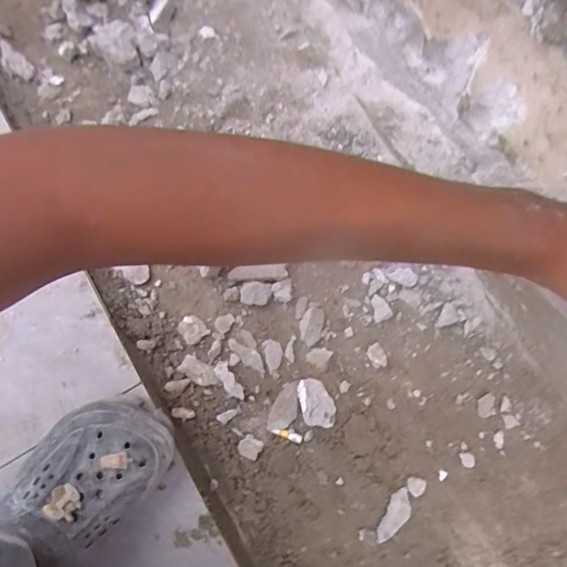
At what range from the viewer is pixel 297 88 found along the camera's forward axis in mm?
520

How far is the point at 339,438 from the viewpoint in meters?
0.456

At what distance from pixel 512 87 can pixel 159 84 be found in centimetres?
39.1

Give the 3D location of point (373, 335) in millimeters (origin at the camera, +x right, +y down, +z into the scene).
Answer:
(95, 55, 475)

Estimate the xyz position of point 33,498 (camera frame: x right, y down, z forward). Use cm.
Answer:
(-21.6, 18.5, 38.5)

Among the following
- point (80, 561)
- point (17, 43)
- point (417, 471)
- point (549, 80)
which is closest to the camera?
point (549, 80)

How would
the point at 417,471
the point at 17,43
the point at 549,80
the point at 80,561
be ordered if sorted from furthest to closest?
1. the point at 17,43
2. the point at 417,471
3. the point at 80,561
4. the point at 549,80

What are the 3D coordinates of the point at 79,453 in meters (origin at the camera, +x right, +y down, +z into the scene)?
(-0.182, 0.152, 0.400)

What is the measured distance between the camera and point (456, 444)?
0.448 meters

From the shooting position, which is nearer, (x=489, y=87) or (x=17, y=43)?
(x=489, y=87)

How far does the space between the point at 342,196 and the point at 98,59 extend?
1.579ft

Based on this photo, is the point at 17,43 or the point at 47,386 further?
the point at 17,43

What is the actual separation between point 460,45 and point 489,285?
21.6 cm

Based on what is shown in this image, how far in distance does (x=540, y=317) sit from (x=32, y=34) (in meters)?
0.659

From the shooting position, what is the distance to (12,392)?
452mm

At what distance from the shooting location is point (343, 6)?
496 mm

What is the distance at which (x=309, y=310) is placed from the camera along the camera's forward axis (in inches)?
18.96

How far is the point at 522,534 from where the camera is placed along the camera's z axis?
432 mm

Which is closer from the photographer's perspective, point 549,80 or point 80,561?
point 549,80

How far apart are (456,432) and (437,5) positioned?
0.390 m

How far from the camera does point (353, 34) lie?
1.620ft

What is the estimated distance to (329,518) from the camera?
45.2 cm

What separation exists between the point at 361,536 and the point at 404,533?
0.136 ft
